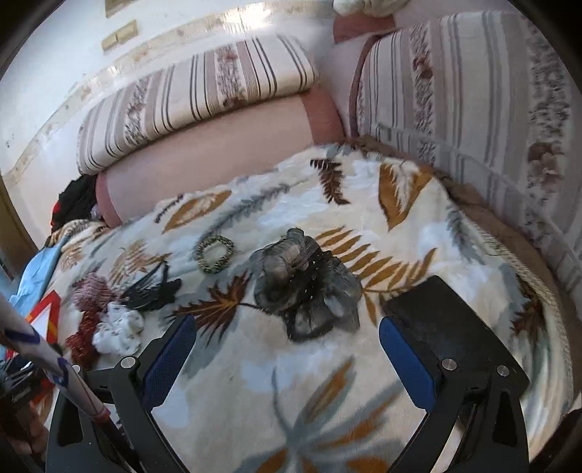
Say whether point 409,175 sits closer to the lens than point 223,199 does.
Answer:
Yes.
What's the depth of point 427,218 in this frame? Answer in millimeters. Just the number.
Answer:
243
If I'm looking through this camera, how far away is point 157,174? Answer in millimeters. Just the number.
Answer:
514
